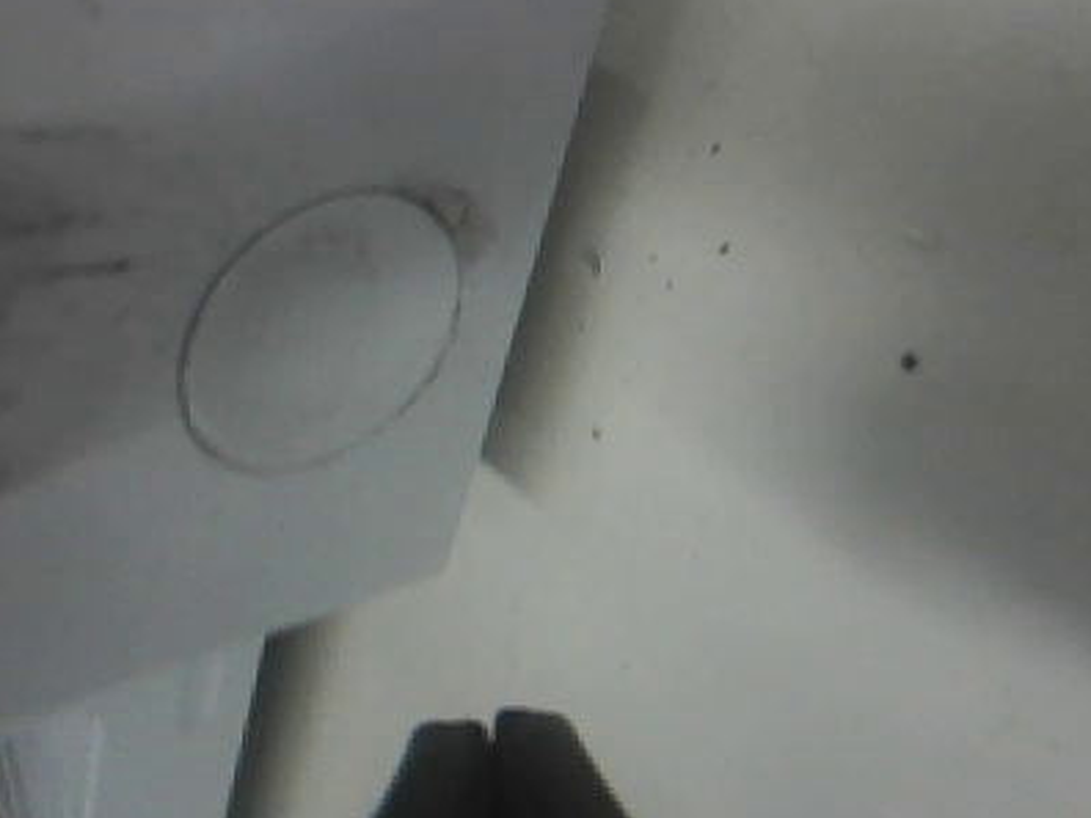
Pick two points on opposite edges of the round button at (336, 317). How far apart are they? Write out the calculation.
True size ~ 3.4 cm
Edge pixels: (207, 446), (435, 219)
Size in pixels = sqrt((435 - 207)**2 + (446 - 219)**2) = 322 px
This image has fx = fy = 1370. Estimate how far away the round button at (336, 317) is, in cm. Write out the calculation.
Distance from the camera = focal length * true size / size in pixels = 1370 * 3.4 / 322 = 14.5 cm
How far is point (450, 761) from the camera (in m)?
0.105
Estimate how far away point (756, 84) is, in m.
0.153
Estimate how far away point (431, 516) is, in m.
0.178
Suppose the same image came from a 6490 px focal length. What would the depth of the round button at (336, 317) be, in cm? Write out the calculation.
Distance from the camera = focal length * true size / size in pixels = 6490 * 3.4 / 322 = 68.5 cm
